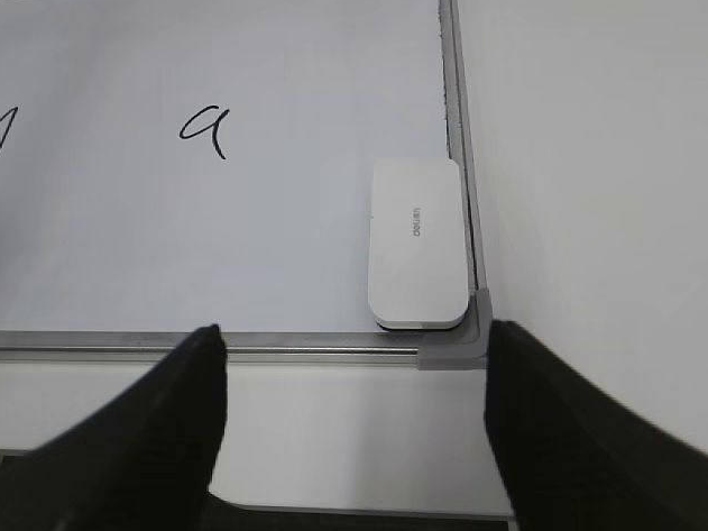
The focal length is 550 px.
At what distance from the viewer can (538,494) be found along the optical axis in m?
0.093

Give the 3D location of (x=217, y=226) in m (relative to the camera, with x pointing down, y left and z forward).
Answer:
(-0.029, 0.102, 0.410)

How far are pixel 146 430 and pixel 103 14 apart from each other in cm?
62.1

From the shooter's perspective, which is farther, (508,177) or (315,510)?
(508,177)

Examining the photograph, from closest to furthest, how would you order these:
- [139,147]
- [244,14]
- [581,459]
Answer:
[581,459] < [139,147] < [244,14]

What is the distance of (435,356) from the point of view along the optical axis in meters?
0.327

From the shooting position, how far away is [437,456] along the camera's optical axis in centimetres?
31.2

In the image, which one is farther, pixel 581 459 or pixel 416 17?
pixel 416 17

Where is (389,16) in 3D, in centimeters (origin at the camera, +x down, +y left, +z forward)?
(-24.1, -3.5, 52.6)

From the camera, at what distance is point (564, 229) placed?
0.379m

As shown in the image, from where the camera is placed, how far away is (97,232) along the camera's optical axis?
0.419m

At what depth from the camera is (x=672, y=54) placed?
46.1 centimetres

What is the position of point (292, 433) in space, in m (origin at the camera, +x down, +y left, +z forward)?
(0.098, 0.036, 0.326)

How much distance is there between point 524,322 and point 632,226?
0.108 m

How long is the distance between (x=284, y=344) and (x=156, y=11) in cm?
41.8

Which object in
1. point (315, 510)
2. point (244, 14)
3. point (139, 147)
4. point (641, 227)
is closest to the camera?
point (315, 510)

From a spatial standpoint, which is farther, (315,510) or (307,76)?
(307,76)

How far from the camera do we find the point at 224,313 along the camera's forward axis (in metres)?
0.369

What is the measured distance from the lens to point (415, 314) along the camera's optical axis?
1.054 ft

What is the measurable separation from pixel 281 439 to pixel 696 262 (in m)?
0.284

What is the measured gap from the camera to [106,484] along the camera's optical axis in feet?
0.223

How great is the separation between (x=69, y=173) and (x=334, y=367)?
286 mm

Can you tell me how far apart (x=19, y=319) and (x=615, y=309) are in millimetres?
394
